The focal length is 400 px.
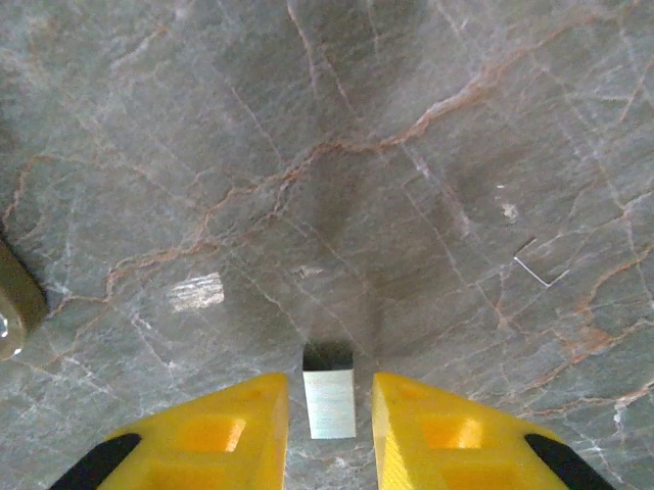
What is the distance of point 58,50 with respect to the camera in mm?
66

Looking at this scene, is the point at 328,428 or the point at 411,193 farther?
the point at 328,428

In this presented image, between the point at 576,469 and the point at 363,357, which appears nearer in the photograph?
the point at 576,469

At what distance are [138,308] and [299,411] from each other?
51 millimetres

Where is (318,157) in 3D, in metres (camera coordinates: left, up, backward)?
(0.002, 0.016, -0.075)

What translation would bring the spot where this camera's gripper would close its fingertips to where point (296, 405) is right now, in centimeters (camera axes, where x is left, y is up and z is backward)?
(1.0, -1.0, -1.6)

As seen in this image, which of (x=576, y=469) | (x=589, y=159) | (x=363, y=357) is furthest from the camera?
(x=363, y=357)

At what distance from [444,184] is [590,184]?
29mm

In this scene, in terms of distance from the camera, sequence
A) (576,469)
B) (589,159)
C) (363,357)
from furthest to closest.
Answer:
(363,357) > (589,159) > (576,469)

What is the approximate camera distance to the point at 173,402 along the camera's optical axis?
108 mm

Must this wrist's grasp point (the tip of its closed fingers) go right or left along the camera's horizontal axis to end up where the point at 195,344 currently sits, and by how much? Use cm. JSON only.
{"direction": "left", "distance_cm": 3.4}

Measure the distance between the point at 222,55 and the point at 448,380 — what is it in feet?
0.30

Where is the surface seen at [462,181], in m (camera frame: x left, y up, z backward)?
(-0.026, 0.012, -0.078)

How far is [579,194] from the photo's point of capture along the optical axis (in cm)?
7.9

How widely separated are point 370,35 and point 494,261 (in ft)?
0.17

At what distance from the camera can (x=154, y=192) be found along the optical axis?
0.08m

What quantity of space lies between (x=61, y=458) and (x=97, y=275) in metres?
0.07

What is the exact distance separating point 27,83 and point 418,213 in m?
0.07

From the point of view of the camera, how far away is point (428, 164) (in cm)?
7.6

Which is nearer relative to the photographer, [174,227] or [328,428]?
[174,227]

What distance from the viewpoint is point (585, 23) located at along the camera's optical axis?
0.07 meters

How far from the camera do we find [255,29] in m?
0.07

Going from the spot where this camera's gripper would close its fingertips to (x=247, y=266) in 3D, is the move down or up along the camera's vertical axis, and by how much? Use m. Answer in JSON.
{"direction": "up", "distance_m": 0.030}

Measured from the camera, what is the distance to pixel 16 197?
79 millimetres

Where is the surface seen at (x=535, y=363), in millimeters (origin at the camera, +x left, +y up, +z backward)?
(-53, -31, -102)

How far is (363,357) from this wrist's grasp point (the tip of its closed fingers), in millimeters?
12

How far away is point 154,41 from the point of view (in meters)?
0.07
